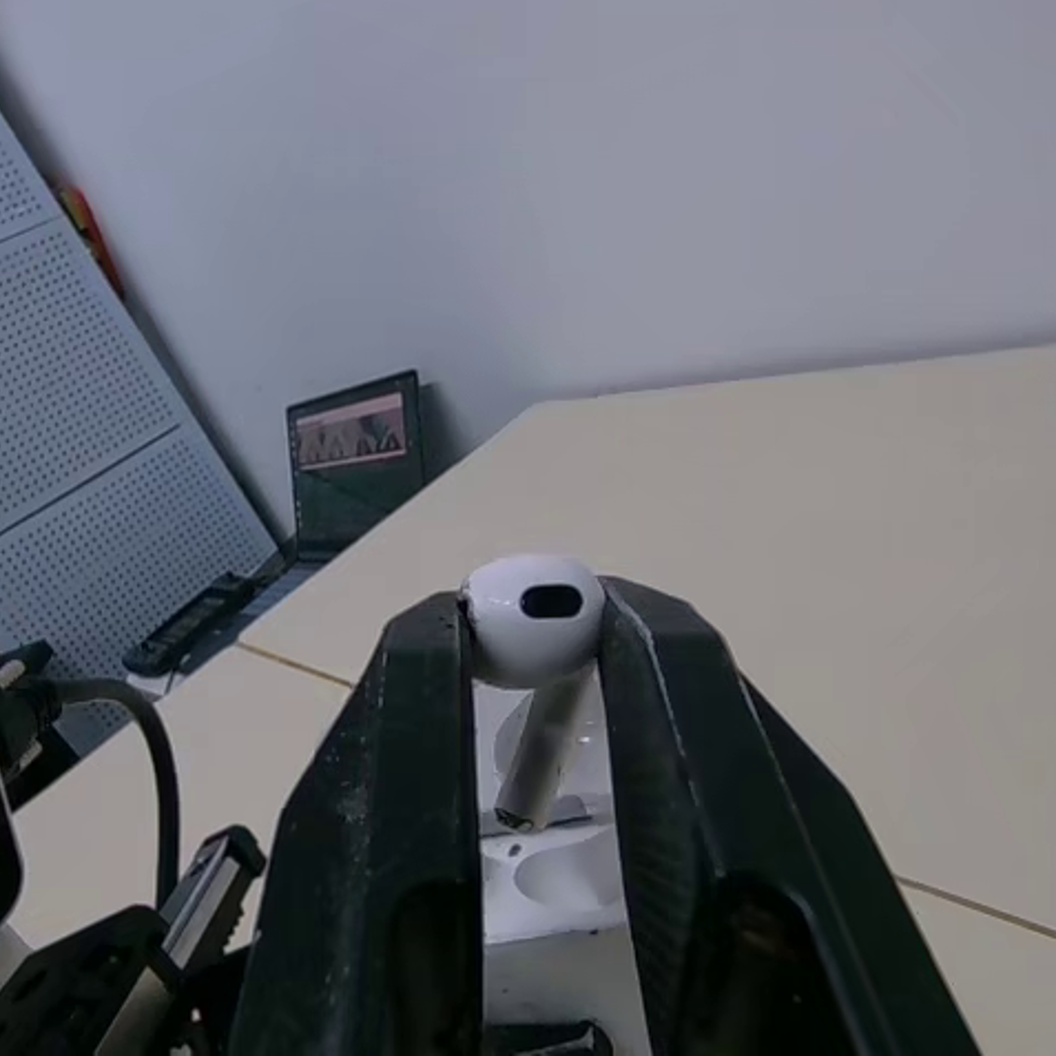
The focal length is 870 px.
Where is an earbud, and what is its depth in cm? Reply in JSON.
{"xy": [532, 603], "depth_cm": 9.7}
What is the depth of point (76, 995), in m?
0.138
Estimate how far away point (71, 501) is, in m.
1.168
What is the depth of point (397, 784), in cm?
6.5
